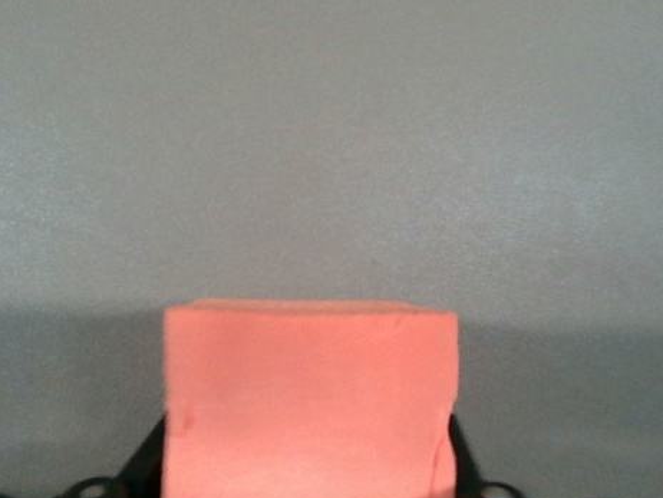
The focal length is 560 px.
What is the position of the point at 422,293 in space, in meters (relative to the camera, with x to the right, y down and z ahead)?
(0.028, 0.014, 0.173)

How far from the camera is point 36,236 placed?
160mm

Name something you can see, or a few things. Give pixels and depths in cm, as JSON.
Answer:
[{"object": "orange block", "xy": [312, 419], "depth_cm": 11.6}]

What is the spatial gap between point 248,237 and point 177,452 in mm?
71

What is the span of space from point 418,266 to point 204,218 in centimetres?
6.7

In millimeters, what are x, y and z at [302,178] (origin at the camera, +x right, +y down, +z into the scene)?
(-9, -22, 171)

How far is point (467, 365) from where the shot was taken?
0.172m

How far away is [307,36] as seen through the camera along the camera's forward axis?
17.5 cm

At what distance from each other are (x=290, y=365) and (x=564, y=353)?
0.103m

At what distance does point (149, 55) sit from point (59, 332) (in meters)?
0.085

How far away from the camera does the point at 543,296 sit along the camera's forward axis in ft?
0.581

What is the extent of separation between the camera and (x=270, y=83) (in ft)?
0.560

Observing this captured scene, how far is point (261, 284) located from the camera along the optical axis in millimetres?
168

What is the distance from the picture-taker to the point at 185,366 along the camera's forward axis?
0.115 m

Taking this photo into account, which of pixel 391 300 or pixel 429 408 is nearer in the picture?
pixel 429 408

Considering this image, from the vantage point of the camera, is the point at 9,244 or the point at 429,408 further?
the point at 9,244

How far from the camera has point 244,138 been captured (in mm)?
170

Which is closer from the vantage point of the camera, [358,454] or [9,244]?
[358,454]
